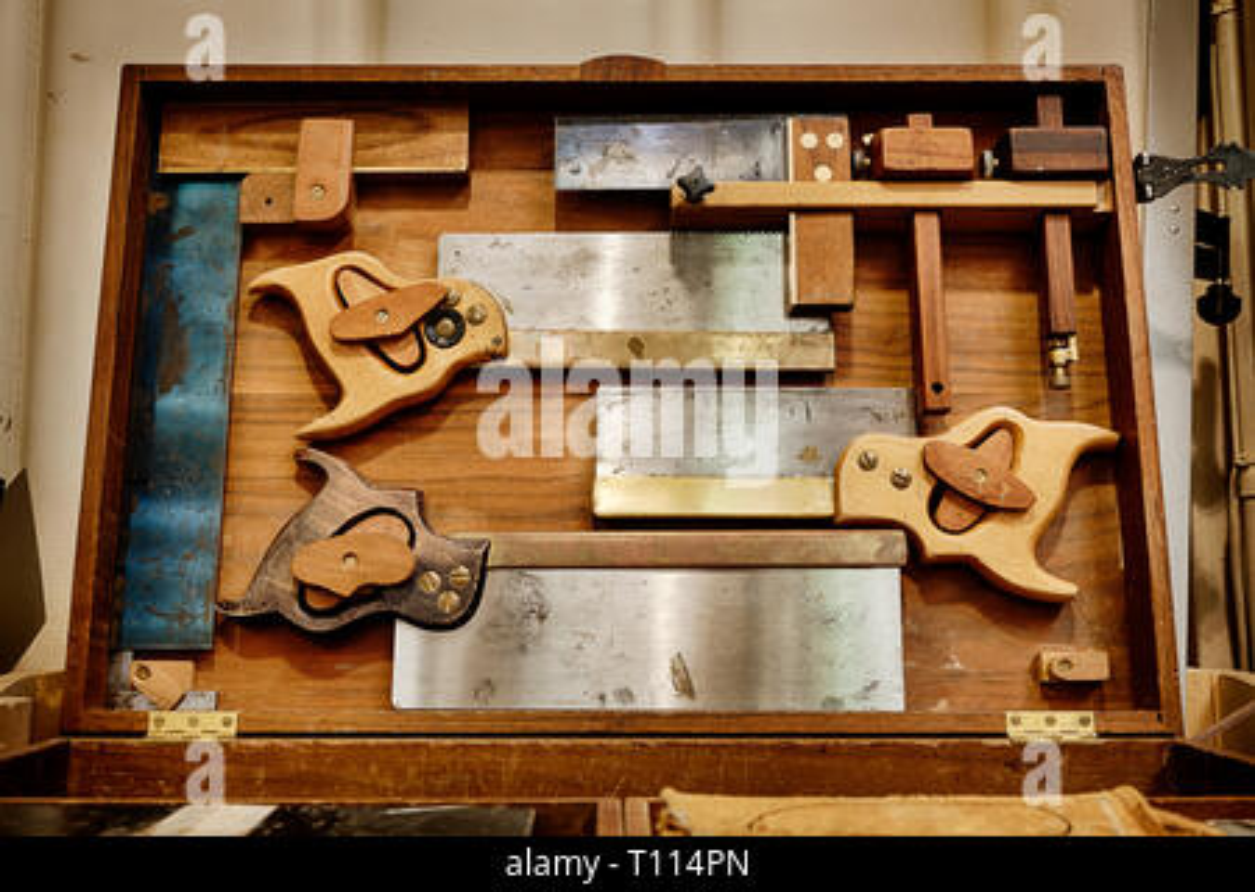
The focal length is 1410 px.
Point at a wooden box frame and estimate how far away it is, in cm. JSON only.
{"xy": [634, 737], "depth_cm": 92.7}
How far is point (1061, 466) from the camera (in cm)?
97.9
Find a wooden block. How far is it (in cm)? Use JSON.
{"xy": [283, 135], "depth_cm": 103.2}
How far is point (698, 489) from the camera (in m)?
0.978
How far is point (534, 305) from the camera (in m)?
1.010
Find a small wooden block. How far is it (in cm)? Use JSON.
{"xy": [821, 227], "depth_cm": 99.7}
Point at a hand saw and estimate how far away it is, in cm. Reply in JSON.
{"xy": [595, 606], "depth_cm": 95.7}
